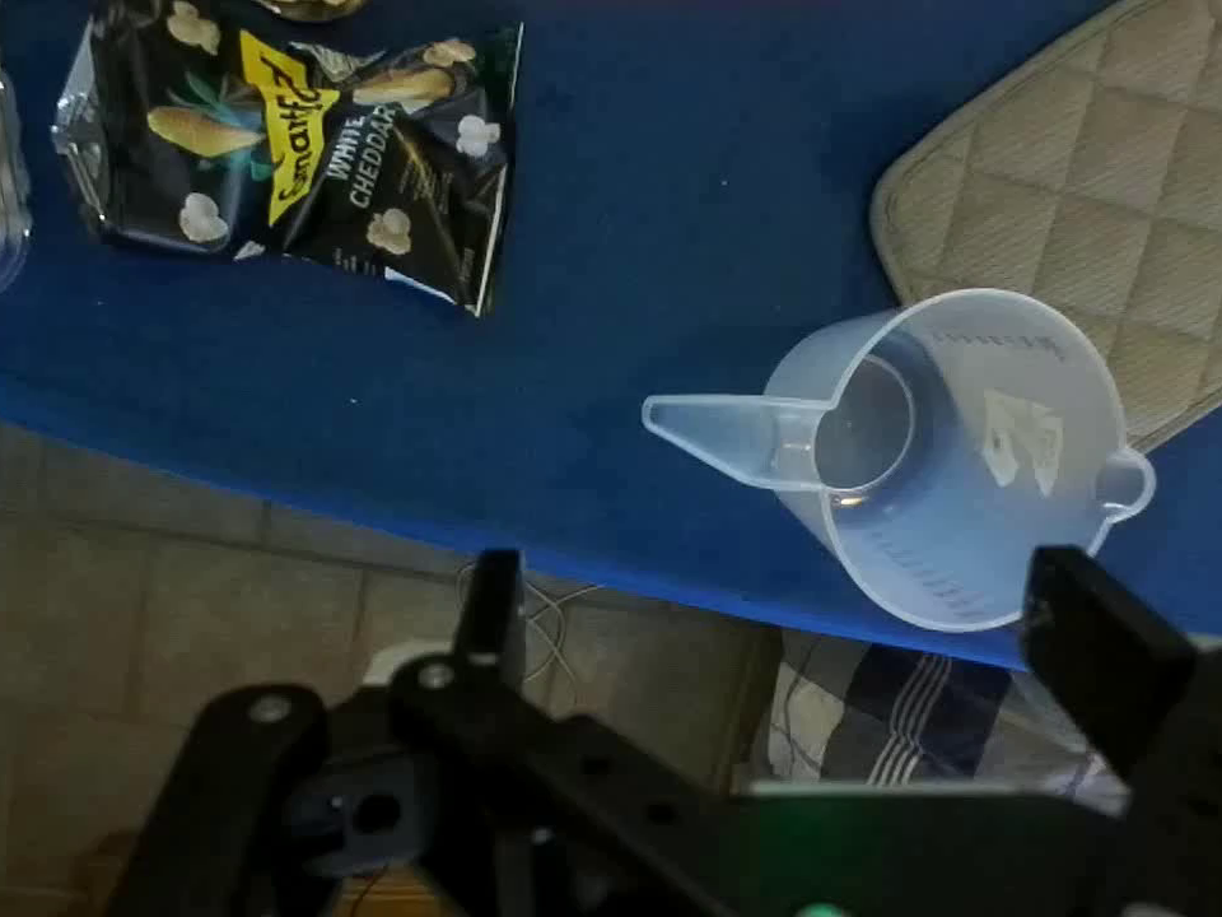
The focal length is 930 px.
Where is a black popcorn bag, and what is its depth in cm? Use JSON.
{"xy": [248, 142], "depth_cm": 36.8}
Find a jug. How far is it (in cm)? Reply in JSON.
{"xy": [928, 434], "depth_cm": 48.9}
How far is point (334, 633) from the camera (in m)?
1.38
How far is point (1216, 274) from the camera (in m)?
0.49
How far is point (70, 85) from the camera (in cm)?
37.0
